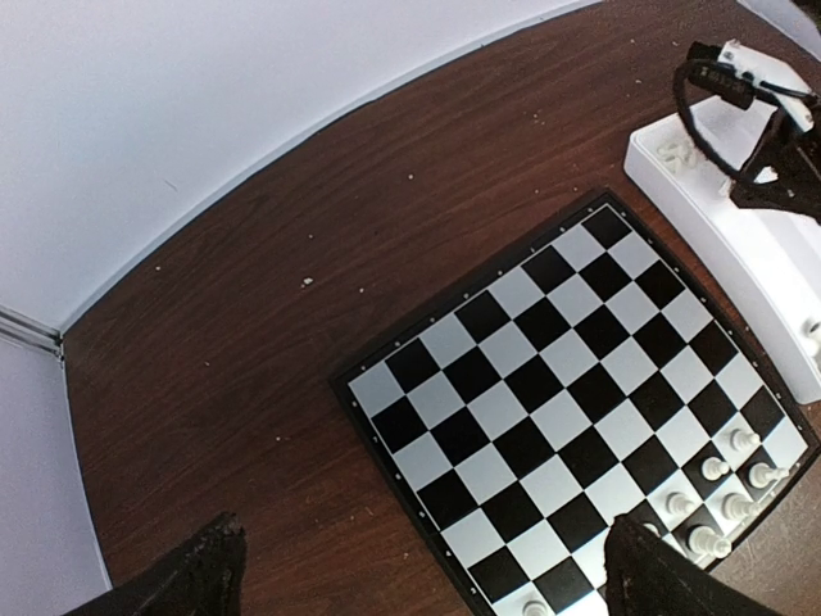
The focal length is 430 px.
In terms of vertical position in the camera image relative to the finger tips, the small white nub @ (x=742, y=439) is further up.
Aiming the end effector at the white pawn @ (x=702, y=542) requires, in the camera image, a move down.
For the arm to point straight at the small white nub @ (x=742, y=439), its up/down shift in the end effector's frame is 8.9cm down.
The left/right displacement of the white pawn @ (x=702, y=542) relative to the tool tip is 18.5cm to the right.
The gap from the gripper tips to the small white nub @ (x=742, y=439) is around 26.9cm.
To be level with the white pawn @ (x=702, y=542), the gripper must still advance 7.9cm.
